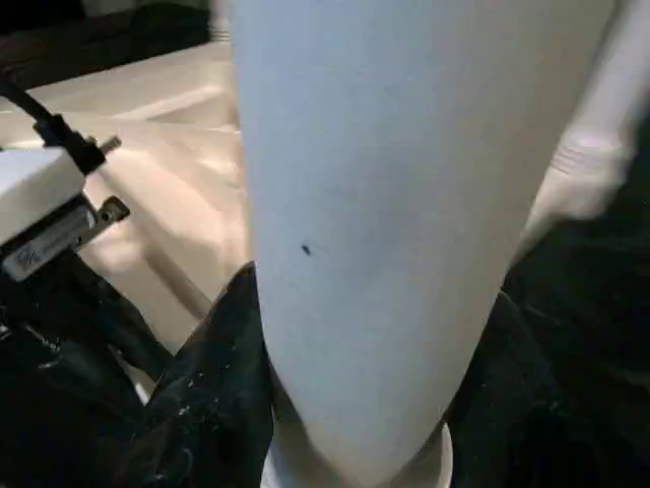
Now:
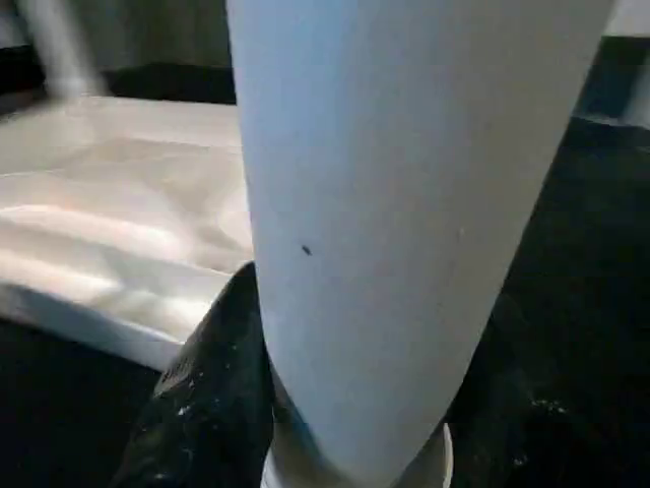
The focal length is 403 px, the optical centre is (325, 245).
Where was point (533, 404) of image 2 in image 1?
on the gripper
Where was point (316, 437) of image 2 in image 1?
moved
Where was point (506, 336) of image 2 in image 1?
on the gripper
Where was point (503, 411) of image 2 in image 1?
on the gripper
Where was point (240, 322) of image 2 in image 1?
on the gripper
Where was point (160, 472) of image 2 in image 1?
on the gripper
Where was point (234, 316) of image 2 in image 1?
on the gripper
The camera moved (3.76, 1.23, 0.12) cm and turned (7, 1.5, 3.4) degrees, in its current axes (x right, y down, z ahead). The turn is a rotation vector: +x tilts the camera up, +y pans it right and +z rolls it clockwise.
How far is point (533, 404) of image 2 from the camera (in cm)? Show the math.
In image 1: it moves with the camera, so can't triangulate
Depth by eye ~ 6.1 cm
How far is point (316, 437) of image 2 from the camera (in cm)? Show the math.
In image 1: it moved, so can't triangulate
Depth by eye ~ 7.6 cm
